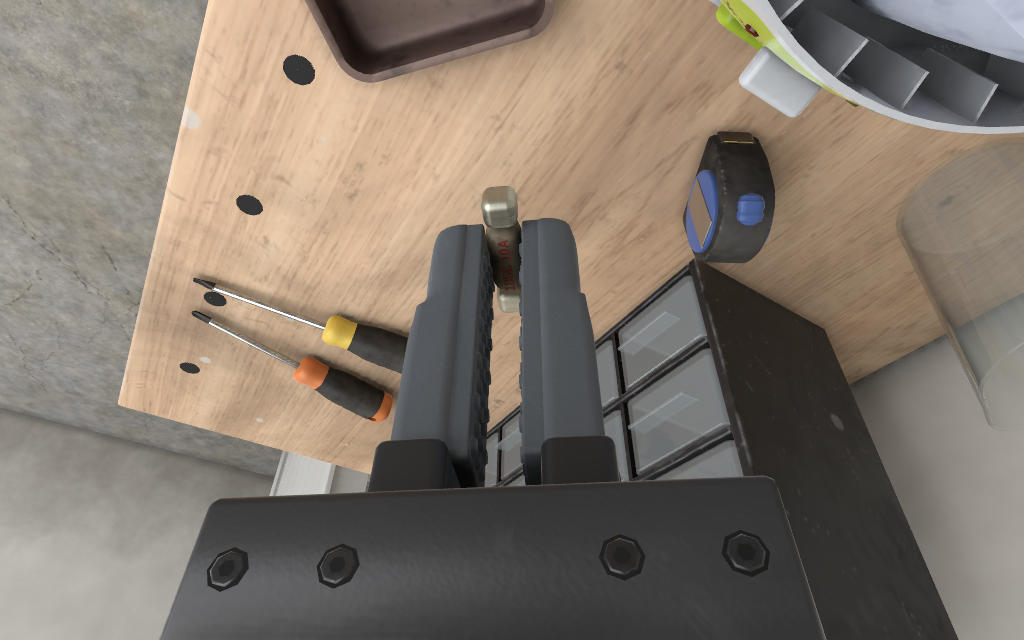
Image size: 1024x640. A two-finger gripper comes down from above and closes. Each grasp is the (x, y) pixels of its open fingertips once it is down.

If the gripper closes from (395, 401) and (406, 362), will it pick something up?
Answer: No

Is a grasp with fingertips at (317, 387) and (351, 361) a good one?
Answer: Yes

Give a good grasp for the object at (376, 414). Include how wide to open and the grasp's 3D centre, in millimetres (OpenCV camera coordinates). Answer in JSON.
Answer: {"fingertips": [[287, 374], [317, 343]], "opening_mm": 65, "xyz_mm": [-200, 38, 562]}

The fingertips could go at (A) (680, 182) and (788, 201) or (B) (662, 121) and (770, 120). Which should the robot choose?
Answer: A

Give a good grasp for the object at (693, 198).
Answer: [[671, 204], [780, 213]]

